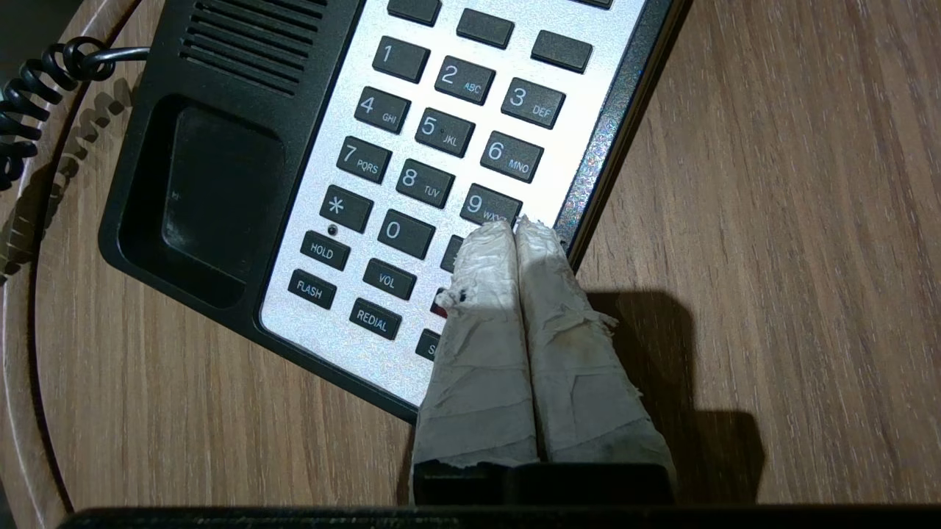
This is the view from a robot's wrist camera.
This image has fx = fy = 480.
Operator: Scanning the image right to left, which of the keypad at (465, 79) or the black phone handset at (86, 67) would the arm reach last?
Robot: the black phone handset
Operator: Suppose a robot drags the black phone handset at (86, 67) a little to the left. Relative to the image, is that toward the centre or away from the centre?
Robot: away from the centre
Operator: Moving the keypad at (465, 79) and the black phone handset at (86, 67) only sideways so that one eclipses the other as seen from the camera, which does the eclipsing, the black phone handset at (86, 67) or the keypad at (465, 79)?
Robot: the keypad
